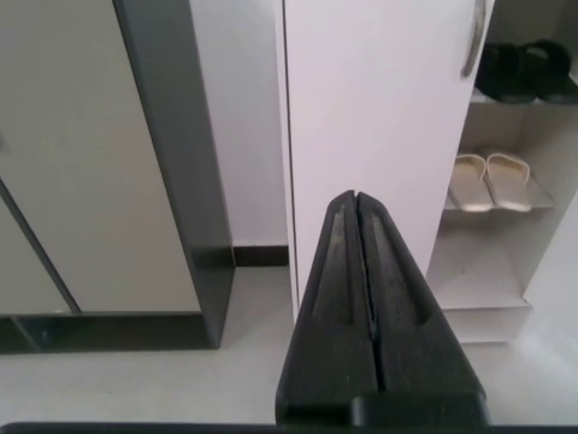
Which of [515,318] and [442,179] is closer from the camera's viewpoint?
[442,179]

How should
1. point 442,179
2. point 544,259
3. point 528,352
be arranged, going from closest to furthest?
point 442,179, point 544,259, point 528,352

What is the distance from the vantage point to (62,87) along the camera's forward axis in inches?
19.55

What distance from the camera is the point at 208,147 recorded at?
78.0 centimetres

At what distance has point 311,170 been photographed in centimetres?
55.3

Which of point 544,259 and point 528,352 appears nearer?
point 544,259

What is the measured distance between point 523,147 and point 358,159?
1.436 ft

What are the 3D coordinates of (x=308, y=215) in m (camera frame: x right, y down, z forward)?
(0.033, -0.002, 0.603)

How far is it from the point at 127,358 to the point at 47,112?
0.537 meters

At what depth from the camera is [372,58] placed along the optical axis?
0.455m

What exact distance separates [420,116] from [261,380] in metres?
0.586

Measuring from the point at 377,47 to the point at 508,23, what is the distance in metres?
0.374

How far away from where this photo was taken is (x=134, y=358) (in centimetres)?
84.1

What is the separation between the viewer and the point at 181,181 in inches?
24.45

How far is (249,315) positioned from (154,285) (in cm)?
26.9

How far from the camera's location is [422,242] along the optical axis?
2.068 feet

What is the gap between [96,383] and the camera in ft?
2.629

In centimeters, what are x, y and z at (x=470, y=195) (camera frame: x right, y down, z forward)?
(31.6, -3.7, 65.5)

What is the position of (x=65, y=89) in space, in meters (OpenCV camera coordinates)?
(-0.267, -0.153, 0.497)

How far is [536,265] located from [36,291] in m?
0.907

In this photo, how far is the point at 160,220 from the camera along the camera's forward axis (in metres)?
0.619

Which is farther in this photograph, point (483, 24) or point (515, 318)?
point (515, 318)

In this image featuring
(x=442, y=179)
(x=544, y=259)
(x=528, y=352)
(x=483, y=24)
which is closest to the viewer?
(x=483, y=24)
